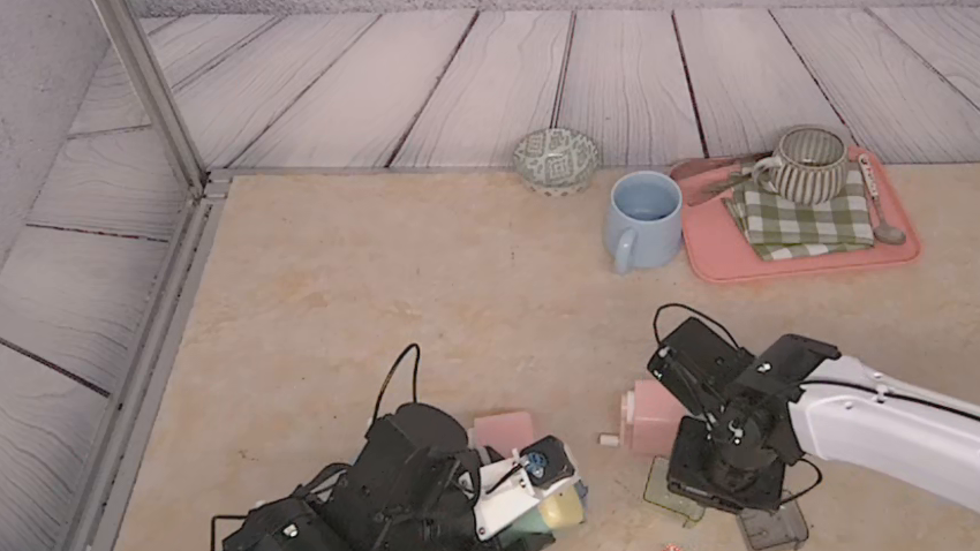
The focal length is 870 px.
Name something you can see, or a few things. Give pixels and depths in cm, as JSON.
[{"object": "green checkered cloth", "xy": [775, 228], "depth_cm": 114.7}, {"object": "pink serving tray", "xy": [714, 249], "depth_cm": 114.0}, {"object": "metal spoon", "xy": [888, 236], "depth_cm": 114.4}]
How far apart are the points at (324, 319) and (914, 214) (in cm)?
79.2
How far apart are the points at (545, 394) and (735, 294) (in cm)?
28.0
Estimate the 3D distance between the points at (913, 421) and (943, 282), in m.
0.634
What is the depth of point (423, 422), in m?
0.614
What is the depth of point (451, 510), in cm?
66.3
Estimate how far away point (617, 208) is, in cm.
108.2
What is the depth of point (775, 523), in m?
0.903
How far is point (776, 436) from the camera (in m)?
0.632
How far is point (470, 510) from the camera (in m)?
0.674
